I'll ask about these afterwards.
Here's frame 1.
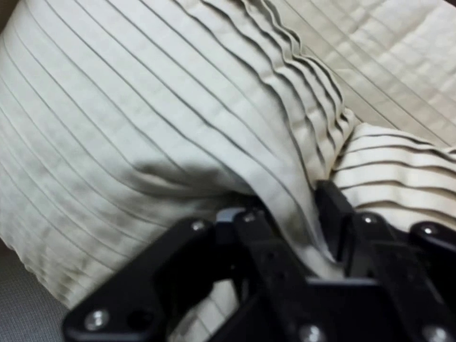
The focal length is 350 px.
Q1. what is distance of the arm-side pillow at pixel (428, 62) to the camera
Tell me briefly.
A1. I'd estimate 10.3 inches.

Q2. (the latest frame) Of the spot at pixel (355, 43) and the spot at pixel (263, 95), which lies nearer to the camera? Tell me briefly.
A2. Should be the spot at pixel (263, 95).

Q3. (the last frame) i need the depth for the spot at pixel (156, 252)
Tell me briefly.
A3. 4.1 inches, roughly.

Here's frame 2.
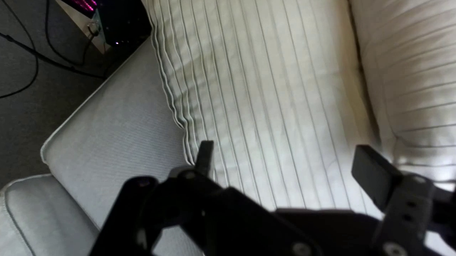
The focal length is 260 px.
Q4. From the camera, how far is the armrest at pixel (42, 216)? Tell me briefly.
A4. Its depth is about 15.5 inches.

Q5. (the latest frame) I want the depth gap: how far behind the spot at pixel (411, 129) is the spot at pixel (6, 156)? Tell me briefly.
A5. Around 30.9 inches, I think.

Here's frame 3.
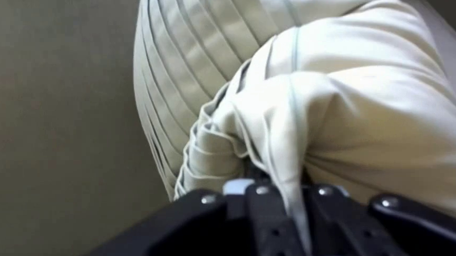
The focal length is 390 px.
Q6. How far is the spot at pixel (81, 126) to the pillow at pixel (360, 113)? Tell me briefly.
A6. Roughly 9.1 inches.

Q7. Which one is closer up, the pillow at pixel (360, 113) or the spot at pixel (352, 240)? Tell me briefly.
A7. The spot at pixel (352, 240) is the nearer one.

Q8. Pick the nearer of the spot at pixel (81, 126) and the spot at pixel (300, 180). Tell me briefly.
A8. The spot at pixel (300, 180) is closer.

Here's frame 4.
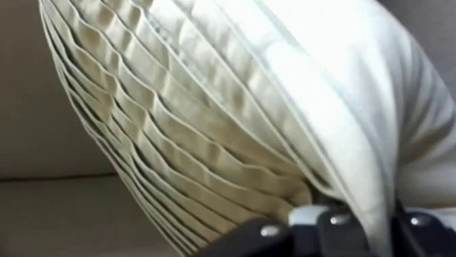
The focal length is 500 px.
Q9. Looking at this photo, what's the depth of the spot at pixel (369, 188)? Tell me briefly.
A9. 5.1 inches.

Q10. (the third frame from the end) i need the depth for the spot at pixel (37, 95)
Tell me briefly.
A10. Around 38.1 inches.

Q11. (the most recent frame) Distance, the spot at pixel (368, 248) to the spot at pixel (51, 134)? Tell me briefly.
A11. Approximately 21.7 inches.

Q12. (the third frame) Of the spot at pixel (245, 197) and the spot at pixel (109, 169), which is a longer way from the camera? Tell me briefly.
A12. The spot at pixel (109, 169), it's more distant.

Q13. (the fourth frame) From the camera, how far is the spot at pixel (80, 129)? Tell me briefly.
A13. 23.2 inches.

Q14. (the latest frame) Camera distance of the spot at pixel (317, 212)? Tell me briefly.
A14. The spot at pixel (317, 212) sits about 5.5 inches away.

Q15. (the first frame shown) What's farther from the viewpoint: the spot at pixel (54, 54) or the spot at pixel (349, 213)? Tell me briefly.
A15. Farther: the spot at pixel (54, 54)

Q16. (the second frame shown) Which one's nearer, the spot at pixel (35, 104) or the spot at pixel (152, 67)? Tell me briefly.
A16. The nearer one is the spot at pixel (152, 67).

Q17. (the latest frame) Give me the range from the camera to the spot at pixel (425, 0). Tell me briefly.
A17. Somewhere near 20.1 inches.

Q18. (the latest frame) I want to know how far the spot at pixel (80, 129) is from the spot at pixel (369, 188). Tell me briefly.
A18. They're about 19.9 inches apart.

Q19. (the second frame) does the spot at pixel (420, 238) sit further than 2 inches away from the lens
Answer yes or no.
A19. Yes

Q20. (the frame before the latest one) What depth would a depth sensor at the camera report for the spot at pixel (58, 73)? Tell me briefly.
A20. I'd estimate 11.1 inches.

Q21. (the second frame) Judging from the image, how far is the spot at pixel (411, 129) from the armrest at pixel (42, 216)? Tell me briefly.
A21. My estimate is 18.8 inches.

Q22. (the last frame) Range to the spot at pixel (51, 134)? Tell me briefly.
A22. Roughly 23.8 inches from the viewpoint.

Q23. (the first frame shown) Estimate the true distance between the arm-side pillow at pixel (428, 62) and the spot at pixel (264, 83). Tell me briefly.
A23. About 7.0 inches apart.

